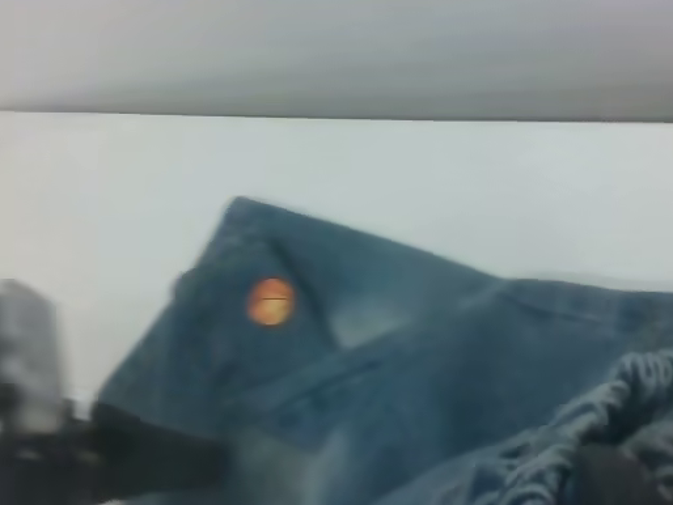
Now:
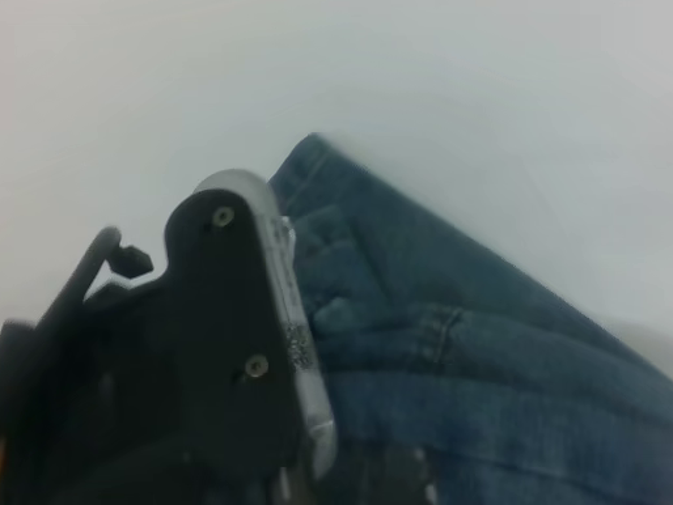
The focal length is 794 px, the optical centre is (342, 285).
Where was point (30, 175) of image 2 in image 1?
[83, 294]
